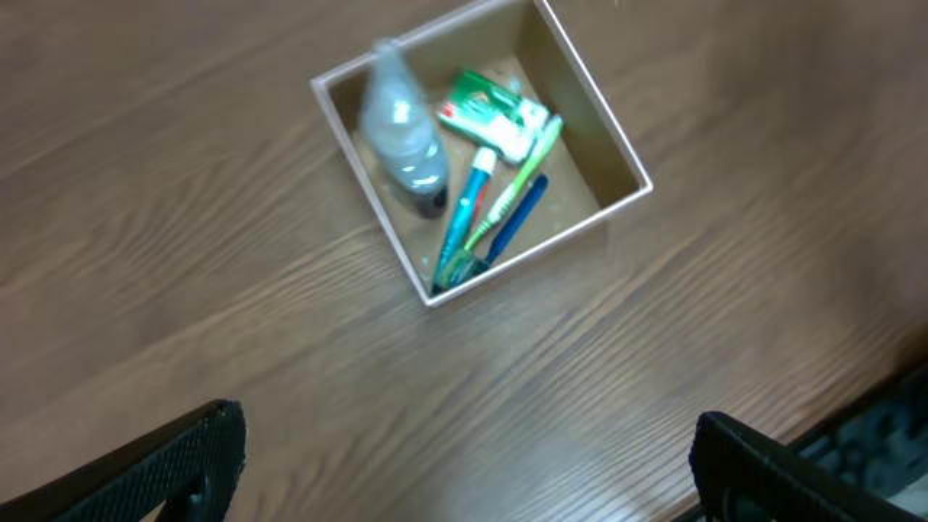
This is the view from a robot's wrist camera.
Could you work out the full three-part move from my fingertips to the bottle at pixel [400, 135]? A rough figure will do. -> To land the fingertips on the bottle at pixel [400, 135], translate the gripper 2 inches left, 0 inches up and 10 inches forward.
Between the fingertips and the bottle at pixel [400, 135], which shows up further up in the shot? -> In the shot, the bottle at pixel [400, 135] appears further up.
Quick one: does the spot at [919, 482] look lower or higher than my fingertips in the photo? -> The spot at [919, 482] is lower in the photo.
